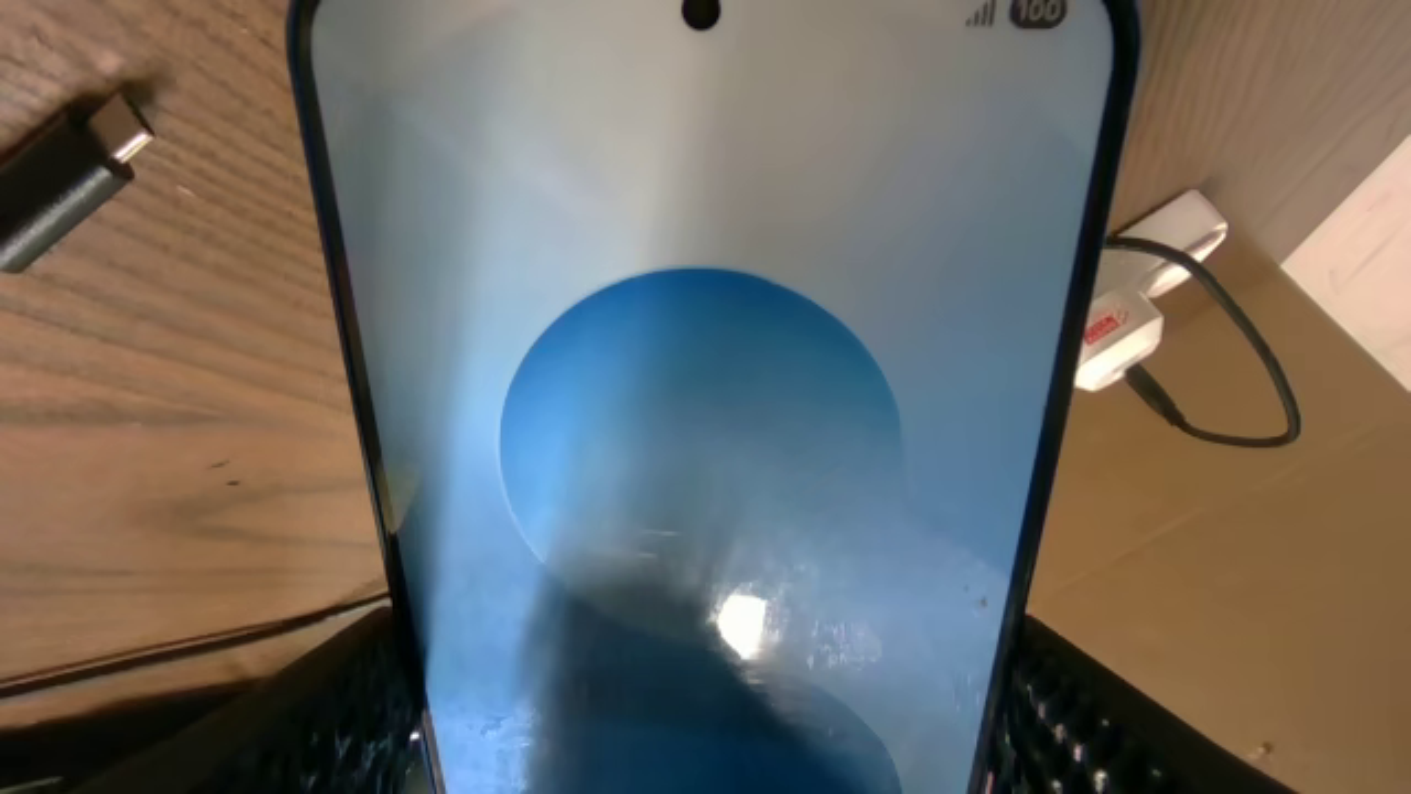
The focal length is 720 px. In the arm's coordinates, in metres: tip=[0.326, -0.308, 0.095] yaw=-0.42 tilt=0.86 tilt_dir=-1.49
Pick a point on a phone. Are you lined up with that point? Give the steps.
Phone: at (713, 221)
Going straight down, the gripper lands at: (703, 651)
Error right in the picture ~ 0.019 m
Error up in the picture ~ 0.043 m
Picture right, in the arm's axes = (cos(yaw), sin(yaw)) = (cos(-0.42), sin(-0.42)) = (0.913, -0.408)
Picture up, in the arm's axes = (-sin(yaw), cos(yaw)) = (0.408, 0.913)
Move = error right * picture right + error up * picture up = 0.019 * (0.913, -0.408) + 0.043 * (0.408, 0.913) = (0.035, 0.032) m
Target = tip + move = (0.326, -0.308) + (0.035, 0.032) = (0.361, -0.276) m
Length of the move = sqrt(0.035**2 + 0.032**2) = 0.047 m
Lined up (within 0.02 m)? 0.047 >= 0.02, so no
